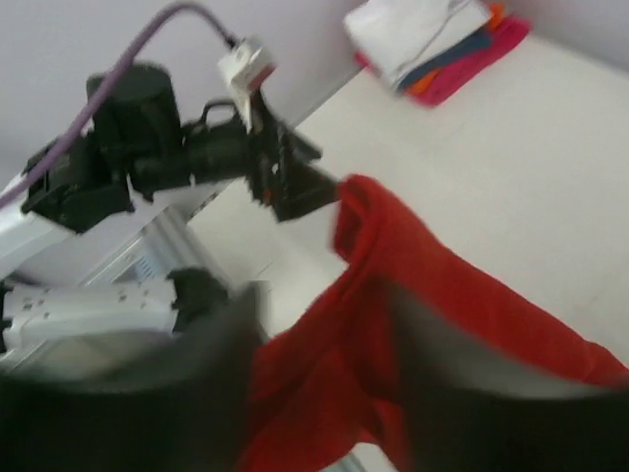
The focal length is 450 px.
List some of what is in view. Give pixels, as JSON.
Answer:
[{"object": "red t-shirt", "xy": [439, 304]}]

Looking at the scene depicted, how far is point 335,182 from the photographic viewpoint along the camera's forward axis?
461mm

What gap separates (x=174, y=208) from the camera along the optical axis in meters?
0.932

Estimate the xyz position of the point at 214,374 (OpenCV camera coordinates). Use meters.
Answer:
(-0.020, 0.028, 0.090)

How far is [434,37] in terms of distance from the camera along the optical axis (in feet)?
2.495

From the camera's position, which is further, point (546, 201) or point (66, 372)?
point (66, 372)

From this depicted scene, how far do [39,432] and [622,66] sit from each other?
2.970 ft

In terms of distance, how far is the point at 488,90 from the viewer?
2.564ft

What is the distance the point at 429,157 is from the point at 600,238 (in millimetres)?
286

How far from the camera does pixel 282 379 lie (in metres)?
0.163

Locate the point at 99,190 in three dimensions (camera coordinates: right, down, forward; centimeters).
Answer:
(-19.0, -4.0, 40.1)

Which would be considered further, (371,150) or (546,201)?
(371,150)

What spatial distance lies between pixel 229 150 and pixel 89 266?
0.608 meters

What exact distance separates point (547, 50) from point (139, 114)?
72.3 centimetres

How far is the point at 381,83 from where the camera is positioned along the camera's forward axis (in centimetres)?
88.0

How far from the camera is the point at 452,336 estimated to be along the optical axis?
0.094 m

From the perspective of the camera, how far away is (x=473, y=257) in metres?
0.650

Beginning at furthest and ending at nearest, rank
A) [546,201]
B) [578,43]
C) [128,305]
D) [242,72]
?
[578,43] → [546,201] → [128,305] → [242,72]
